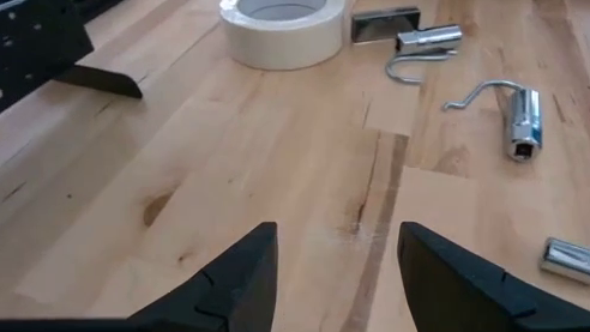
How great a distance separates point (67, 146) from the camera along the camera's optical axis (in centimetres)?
28.3

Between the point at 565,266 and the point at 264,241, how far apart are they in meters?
0.171

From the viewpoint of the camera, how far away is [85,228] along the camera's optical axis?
228mm

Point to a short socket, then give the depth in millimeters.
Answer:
[577,260], 182 millimeters

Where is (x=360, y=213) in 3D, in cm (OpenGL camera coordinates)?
(3.8, -2.8, -22.5)

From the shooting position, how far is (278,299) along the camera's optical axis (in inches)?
7.47

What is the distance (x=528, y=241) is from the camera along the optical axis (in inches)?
8.07

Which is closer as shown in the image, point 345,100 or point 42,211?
point 42,211

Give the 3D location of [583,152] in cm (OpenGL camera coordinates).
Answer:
(19.3, 0.9, -25.2)

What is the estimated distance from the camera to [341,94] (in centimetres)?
31.2

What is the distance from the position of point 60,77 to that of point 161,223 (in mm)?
203

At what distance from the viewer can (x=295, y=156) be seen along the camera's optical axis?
26.3cm

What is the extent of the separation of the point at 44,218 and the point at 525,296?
10.04 inches

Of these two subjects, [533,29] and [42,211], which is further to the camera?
[533,29]

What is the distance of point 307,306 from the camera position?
7.33 inches

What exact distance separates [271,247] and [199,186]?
168 millimetres

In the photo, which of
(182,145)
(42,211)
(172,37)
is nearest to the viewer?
(42,211)

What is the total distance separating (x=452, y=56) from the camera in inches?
13.67

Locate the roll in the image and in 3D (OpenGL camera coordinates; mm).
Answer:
(280, 7), at (-15, 160, -397)
